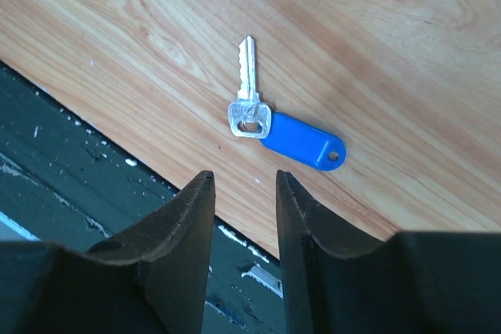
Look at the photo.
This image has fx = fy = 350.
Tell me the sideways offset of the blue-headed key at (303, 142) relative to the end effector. Right: 36 mm
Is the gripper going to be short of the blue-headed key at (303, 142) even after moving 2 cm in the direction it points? Yep
